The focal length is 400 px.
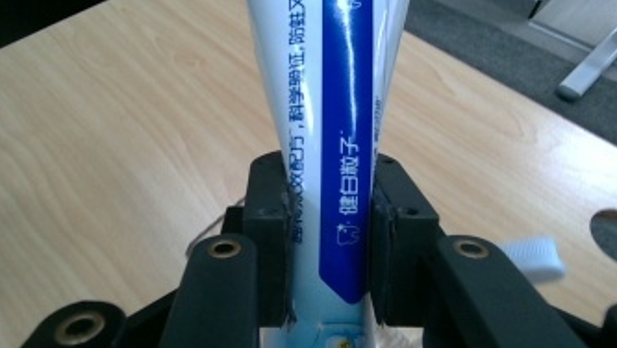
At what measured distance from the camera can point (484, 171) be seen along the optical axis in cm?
34.4

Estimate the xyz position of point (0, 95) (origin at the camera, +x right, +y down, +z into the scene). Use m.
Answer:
(-0.299, -0.076, 0.370)

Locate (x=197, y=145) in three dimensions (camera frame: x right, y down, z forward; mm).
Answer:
(-97, -25, 345)

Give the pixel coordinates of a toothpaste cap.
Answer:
(536,254)

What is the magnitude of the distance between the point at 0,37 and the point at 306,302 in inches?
25.25

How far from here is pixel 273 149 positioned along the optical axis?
0.348 m

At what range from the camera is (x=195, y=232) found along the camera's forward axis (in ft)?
0.986

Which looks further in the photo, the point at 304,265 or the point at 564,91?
the point at 564,91

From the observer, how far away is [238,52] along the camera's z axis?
414 mm

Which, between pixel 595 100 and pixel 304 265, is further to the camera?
pixel 595 100

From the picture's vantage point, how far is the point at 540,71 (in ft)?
4.324

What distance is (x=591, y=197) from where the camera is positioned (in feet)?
1.095

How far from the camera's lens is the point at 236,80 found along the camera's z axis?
1.283ft

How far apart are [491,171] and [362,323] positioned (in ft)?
0.970

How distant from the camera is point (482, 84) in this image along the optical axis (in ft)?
1.317

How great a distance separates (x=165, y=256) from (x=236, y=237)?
9.40 inches

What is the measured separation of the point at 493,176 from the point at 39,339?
345mm

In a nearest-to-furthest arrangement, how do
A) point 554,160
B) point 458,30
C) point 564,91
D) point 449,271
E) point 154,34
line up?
point 449,271 < point 554,160 < point 154,34 < point 564,91 < point 458,30
